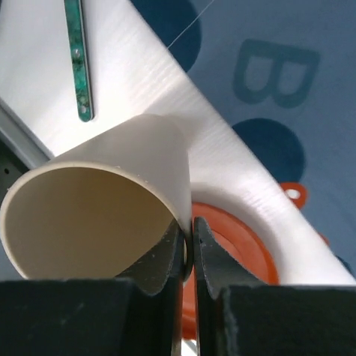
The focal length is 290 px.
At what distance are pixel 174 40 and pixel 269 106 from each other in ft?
0.287

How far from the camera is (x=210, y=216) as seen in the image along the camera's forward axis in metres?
0.272

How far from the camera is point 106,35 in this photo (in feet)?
0.786

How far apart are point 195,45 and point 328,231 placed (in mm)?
186

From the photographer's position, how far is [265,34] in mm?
200

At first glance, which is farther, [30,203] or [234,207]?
[234,207]

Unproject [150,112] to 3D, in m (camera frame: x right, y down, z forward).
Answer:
(-0.023, -0.056, 0.254)

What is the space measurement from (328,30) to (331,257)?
0.184 m

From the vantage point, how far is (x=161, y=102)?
9.72 inches

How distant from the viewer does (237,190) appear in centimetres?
25.6

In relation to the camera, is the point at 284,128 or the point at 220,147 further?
the point at 220,147

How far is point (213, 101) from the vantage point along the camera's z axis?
23.0cm

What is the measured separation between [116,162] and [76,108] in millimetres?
184

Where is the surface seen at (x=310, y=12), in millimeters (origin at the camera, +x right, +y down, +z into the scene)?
(87, -108, 187)

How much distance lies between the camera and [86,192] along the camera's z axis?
0.616 ft

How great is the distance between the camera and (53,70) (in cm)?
26.8

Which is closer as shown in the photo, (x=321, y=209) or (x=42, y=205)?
(x=42, y=205)
